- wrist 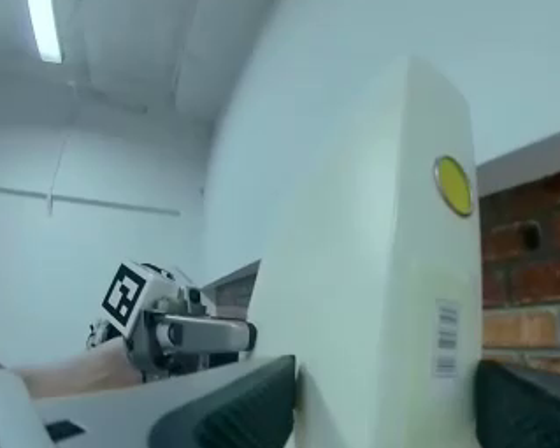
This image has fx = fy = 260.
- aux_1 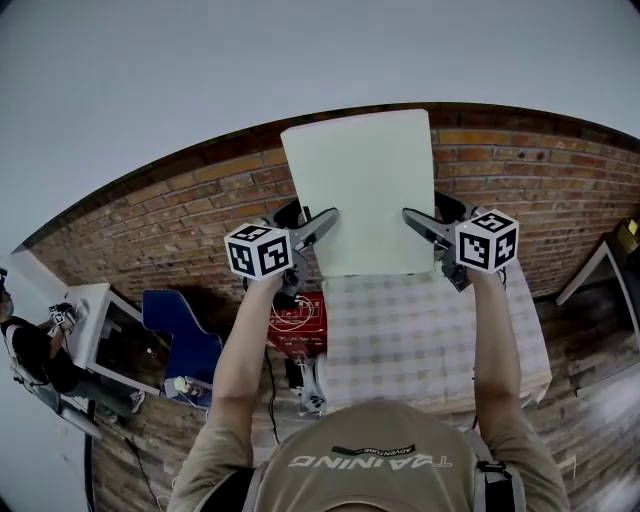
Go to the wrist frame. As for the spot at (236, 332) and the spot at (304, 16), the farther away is the spot at (304, 16).
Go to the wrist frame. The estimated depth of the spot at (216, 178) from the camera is 1.942 metres.
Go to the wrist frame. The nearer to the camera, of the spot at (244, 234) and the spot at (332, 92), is the spot at (332, 92).
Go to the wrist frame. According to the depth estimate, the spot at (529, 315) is 0.212 metres from the camera.
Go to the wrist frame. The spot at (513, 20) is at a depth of 0.153 metres.
